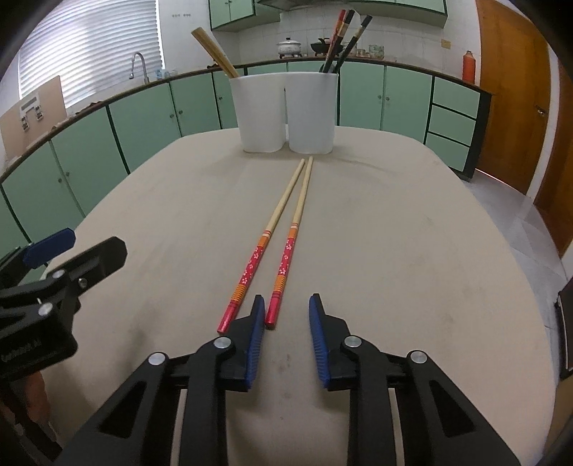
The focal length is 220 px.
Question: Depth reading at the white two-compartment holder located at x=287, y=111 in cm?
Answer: ~26.9 cm.

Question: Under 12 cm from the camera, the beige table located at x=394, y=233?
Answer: No.

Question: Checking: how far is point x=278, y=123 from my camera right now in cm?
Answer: ~28.5 cm.

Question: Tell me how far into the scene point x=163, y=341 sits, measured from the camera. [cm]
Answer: ~11.3 cm.

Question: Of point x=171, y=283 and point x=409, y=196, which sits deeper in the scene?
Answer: Point x=409, y=196.

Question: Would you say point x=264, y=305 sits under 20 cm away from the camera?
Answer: Yes.

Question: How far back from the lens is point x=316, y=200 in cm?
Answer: ~21.0 cm.

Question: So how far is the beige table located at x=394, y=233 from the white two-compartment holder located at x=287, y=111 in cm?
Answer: ~22.1 cm.

